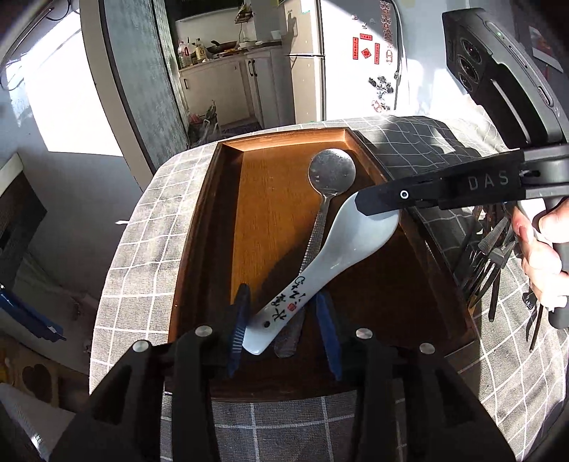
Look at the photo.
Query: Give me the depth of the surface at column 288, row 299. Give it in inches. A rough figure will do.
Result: It's 5 in away.
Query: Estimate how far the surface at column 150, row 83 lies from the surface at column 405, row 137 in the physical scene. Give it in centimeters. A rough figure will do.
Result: Just about 115 cm.
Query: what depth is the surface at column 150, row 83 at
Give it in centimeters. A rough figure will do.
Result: The camera is 74 cm from the surface at column 150, row 83.
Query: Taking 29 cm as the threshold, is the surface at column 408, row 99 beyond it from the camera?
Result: yes
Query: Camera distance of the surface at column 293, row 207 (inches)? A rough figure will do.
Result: Somewhere near 7 in.
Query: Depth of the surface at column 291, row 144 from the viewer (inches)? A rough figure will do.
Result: It's 11 in away.
